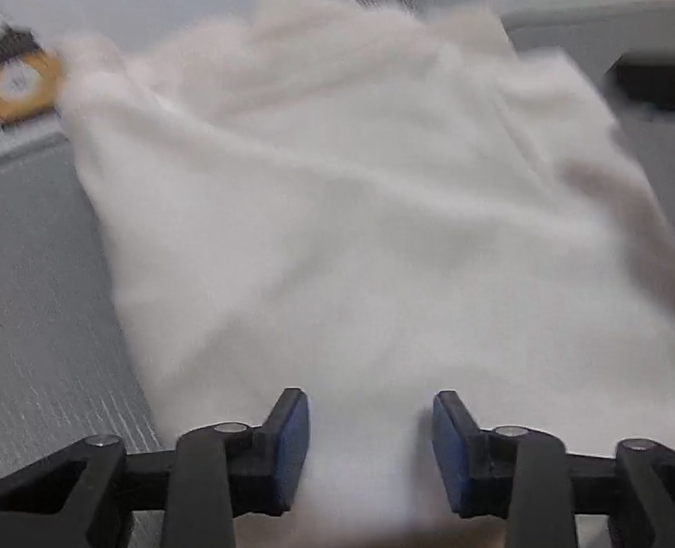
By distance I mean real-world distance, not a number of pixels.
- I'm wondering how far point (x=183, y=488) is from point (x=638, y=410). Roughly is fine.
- 0.16 m
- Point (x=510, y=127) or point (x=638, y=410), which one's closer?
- Point (x=638, y=410)
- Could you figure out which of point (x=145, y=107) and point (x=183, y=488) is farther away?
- Point (x=145, y=107)
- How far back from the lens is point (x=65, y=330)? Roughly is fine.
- 0.21 m
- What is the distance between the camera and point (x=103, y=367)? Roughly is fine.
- 0.20 m
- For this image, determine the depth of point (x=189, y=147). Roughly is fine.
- 0.19 m
